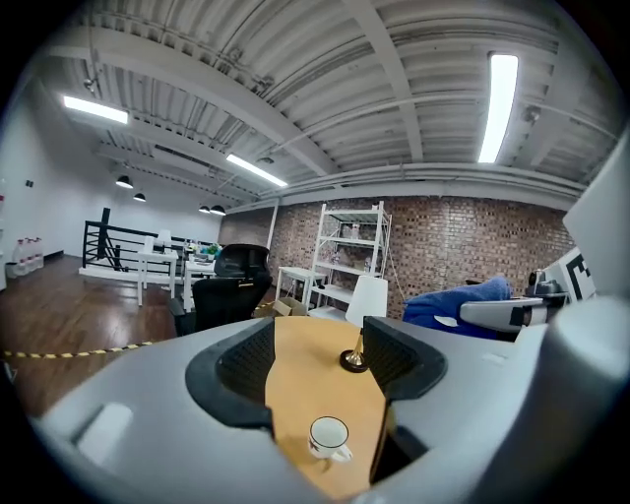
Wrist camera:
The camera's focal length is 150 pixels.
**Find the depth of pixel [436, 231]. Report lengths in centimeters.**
186.0 centimeters

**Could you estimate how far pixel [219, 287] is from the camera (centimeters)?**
66.1 centimeters

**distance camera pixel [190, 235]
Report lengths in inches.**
160.4 inches

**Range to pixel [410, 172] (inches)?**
70.9 inches

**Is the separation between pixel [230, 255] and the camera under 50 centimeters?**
no

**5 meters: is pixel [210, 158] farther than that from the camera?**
no

